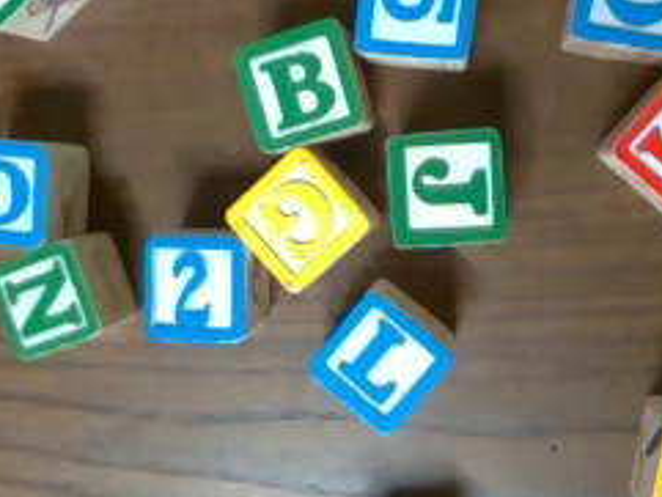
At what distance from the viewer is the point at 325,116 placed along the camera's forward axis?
0.242 meters

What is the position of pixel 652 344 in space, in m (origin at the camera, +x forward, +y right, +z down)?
(0.263, 0.094, 0.028)

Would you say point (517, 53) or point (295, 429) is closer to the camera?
point (517, 53)

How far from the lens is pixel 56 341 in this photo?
10.26 inches

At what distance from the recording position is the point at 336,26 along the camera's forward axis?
23.9cm

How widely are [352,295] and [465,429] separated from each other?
0.054m

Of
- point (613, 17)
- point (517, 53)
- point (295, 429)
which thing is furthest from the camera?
point (295, 429)

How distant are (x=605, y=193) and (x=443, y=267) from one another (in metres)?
0.052

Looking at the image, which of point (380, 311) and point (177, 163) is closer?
point (380, 311)

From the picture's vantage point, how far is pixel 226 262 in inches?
9.83

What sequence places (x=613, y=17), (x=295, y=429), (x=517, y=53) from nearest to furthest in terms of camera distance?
(x=613, y=17) → (x=517, y=53) → (x=295, y=429)

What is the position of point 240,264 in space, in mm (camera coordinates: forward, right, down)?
(249, -25, 5)

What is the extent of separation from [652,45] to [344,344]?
0.111 m

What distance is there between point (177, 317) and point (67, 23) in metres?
0.103

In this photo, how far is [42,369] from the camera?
295mm

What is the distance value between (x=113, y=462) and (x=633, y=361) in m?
0.169

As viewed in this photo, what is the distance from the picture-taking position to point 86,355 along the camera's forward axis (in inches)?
11.48

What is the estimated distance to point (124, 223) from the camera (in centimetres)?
28.5

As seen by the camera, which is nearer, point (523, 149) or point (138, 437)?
point (523, 149)

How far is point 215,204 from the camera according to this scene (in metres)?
0.280

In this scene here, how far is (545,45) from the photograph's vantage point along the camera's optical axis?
0.853 ft

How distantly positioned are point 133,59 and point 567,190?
0.456 ft

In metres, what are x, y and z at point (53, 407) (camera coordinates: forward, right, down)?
(0.295, -0.093, 0.053)
